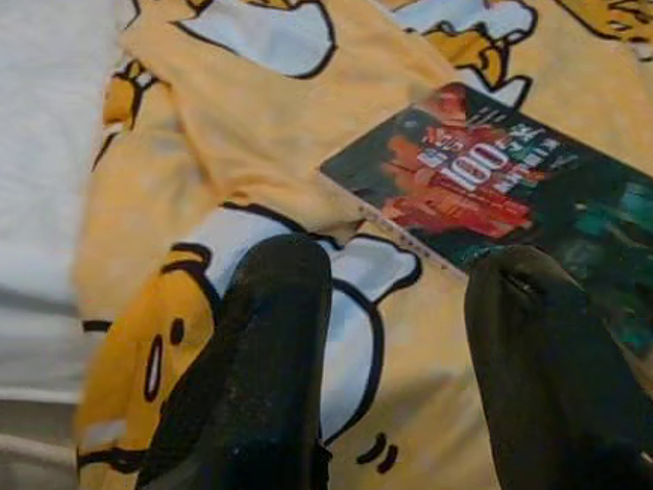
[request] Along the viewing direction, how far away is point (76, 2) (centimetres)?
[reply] 66.0 centimetres
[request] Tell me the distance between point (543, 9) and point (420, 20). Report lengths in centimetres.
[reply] 10.3 centimetres
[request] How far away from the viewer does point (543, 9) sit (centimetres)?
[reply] 50.3 centimetres
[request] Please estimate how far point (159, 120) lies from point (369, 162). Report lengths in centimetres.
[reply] 13.2 centimetres
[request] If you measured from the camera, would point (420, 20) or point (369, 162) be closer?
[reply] Point (369, 162)
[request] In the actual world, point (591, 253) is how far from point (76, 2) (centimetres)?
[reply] 59.5 centimetres
